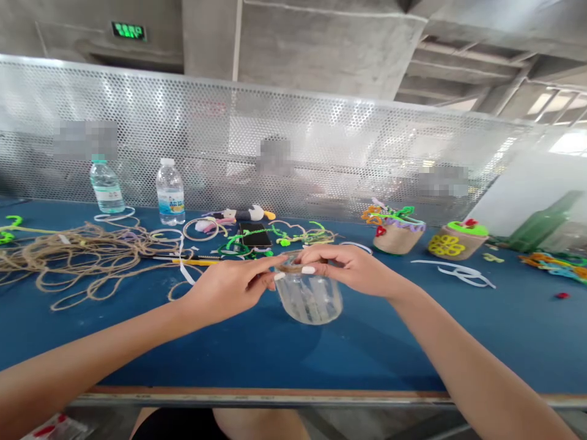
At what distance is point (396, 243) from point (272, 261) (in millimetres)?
428

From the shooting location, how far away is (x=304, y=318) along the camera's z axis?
252 mm

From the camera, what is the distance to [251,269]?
0.660 ft

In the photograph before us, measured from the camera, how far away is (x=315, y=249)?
24.9cm

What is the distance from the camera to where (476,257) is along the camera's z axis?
26.65 inches

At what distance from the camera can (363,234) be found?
0.728 meters

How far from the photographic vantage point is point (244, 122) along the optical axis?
290.4 cm

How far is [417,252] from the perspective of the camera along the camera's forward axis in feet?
2.059

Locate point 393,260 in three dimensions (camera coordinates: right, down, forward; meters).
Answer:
(0.254, 0.140, 0.551)

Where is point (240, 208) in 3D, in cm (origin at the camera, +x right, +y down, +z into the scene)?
(-21.7, -5.9, 77.0)

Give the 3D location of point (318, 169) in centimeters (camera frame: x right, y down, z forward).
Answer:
(11.8, -34.1, 102.9)

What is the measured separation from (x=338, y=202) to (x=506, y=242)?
24.64 inches

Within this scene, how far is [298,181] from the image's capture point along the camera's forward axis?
0.989 m

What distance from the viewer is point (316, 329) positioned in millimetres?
274
